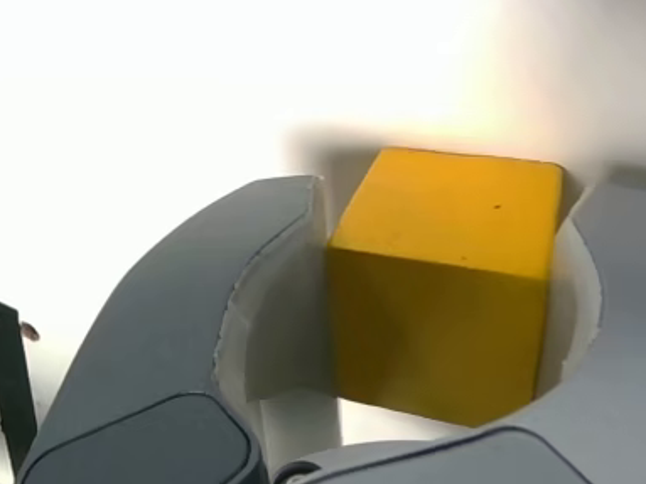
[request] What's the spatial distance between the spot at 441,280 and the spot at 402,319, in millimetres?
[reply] 11 millimetres.
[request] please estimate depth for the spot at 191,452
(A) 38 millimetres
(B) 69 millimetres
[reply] (B) 69 millimetres
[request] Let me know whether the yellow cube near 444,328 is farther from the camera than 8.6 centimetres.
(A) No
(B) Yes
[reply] (B) Yes
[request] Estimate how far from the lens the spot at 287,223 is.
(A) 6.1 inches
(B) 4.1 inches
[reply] (B) 4.1 inches
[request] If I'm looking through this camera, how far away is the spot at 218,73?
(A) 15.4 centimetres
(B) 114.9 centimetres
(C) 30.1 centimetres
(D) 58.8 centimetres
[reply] (A) 15.4 centimetres
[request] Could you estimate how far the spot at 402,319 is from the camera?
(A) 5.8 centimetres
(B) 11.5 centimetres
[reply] (B) 11.5 centimetres
